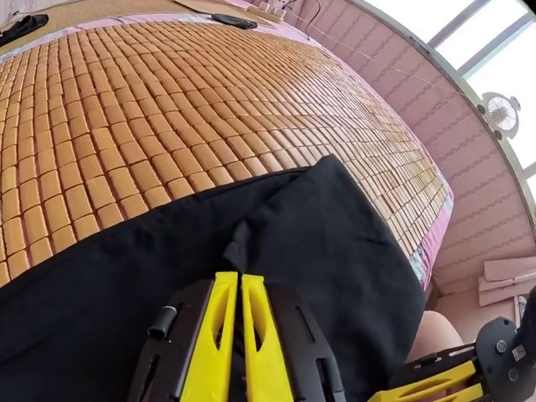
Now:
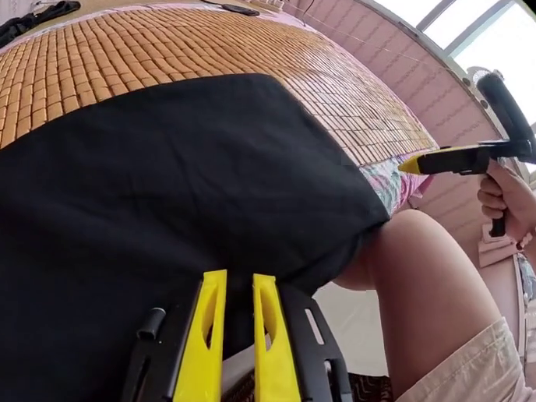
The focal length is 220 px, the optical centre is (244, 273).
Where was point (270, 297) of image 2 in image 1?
moved
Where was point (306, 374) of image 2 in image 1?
on the gripper
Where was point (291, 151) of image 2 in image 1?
hidden
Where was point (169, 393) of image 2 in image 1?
on the gripper
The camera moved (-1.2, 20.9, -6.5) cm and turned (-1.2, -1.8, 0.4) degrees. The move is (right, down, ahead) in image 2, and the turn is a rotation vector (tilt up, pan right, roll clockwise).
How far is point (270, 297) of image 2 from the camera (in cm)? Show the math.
Match in image 1: it moved, so can't triangulate
Depth ≈ 10.5 cm
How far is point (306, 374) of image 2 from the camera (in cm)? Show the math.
Match in image 1: it moves with the camera, so can't triangulate
Depth ≈ 7.0 cm
